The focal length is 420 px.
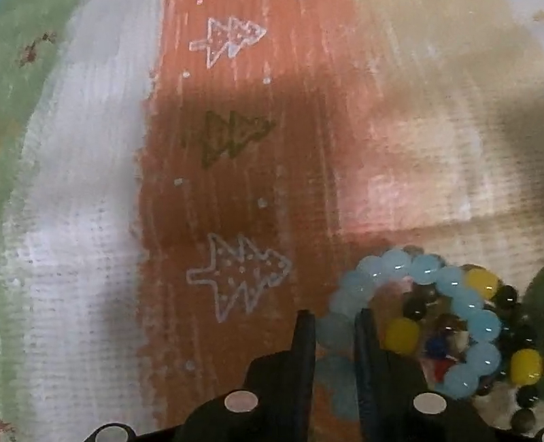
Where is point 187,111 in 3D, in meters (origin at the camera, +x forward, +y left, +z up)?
(0.193, 0.041, 0.052)

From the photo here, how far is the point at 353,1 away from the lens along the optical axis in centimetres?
20.8

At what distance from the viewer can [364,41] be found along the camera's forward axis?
196mm

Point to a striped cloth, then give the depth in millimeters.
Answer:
(259, 60), 200 millimeters

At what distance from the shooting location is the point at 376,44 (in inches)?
7.68

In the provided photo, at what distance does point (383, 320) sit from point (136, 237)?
0.347 feet

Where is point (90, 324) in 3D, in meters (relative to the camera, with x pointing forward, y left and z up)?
(0.161, 0.077, -0.042)

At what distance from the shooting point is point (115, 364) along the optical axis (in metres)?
0.15

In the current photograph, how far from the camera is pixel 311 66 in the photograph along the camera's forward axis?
19.5 centimetres

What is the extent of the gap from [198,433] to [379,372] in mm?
41

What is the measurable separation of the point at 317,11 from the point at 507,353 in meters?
0.19

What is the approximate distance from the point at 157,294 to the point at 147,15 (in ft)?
0.55

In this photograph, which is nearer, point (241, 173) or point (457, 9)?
point (241, 173)

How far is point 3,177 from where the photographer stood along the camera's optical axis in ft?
0.64

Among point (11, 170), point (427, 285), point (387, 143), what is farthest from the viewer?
point (11, 170)

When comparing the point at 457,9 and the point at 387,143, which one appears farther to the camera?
the point at 457,9

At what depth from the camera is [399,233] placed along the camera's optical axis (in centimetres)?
16.0

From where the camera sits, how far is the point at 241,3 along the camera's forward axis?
0.713 feet
